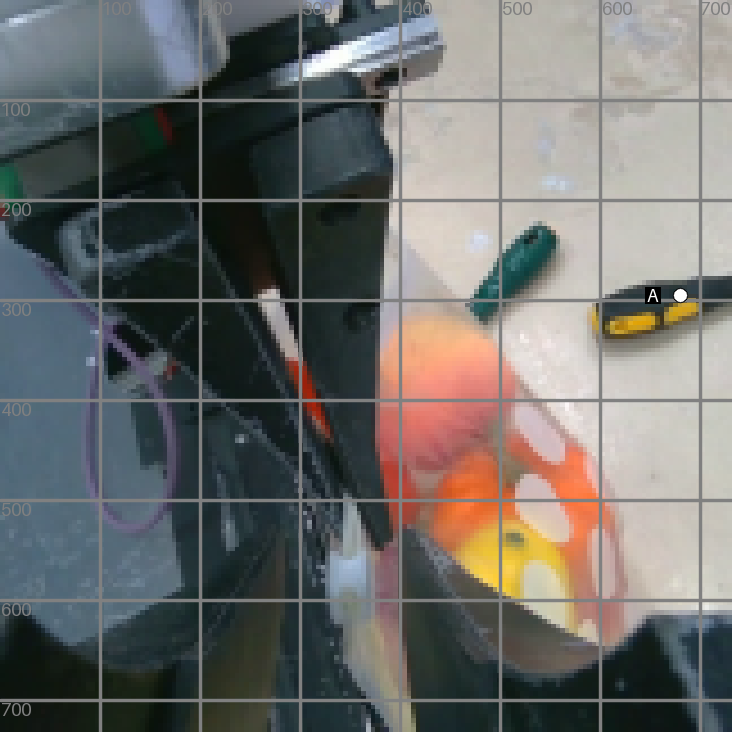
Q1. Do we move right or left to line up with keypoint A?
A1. right

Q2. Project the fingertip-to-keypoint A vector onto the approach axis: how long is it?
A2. about 0.240 metres

